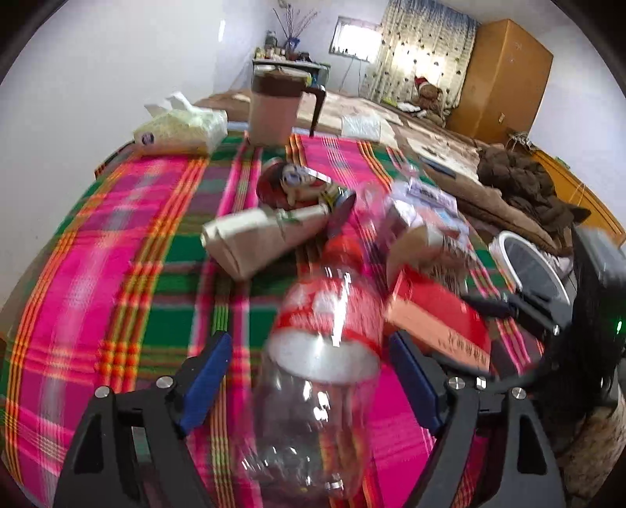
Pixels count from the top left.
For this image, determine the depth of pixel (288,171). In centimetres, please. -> 20.5
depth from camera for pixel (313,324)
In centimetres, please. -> 11.1
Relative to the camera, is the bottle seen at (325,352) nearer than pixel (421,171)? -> yes
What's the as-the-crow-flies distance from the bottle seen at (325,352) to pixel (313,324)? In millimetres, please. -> 15
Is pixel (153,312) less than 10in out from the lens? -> yes
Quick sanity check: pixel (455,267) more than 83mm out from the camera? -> yes
